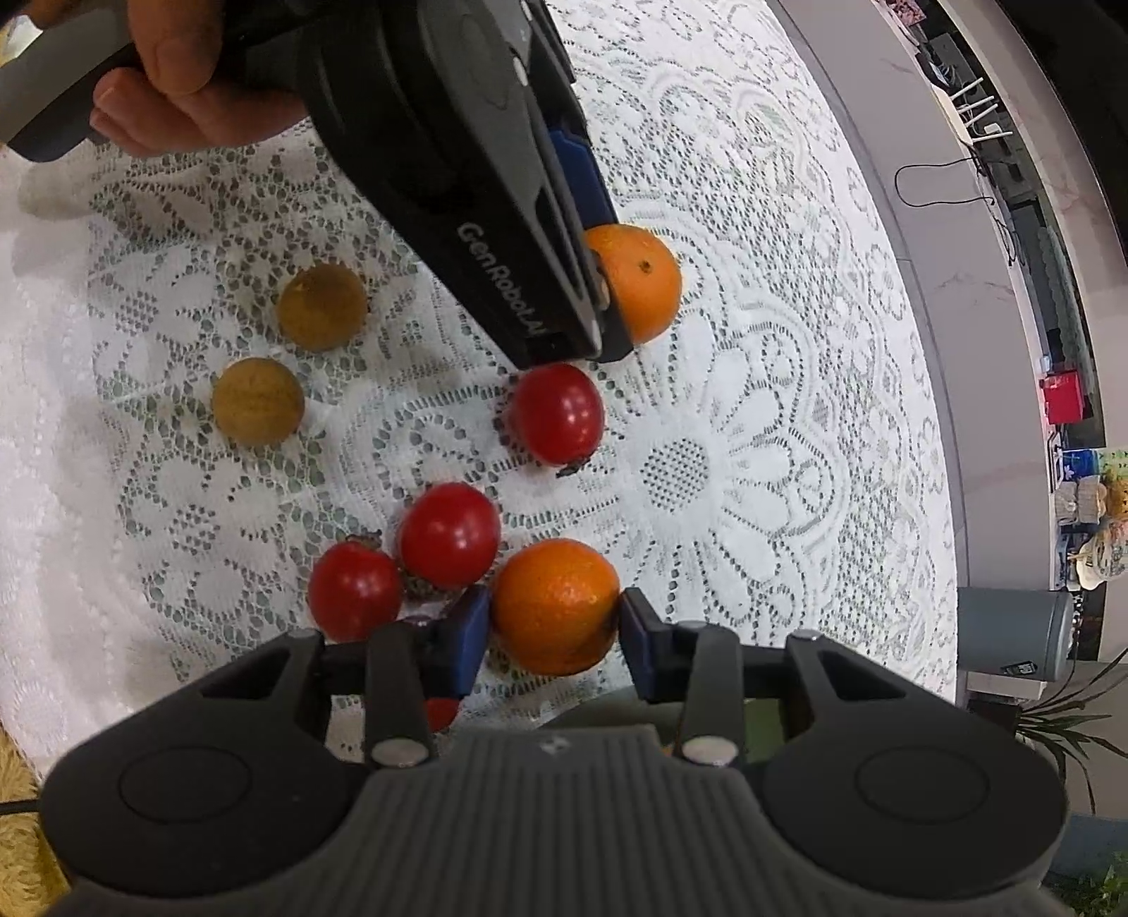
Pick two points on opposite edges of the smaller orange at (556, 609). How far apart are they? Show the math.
Actual size: about 4.0 cm
Endpoints: (556, 539), (556, 677)
Size in pixels = 677 - 539 = 138 px
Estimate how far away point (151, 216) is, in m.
0.127
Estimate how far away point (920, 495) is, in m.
0.323
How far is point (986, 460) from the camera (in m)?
1.149
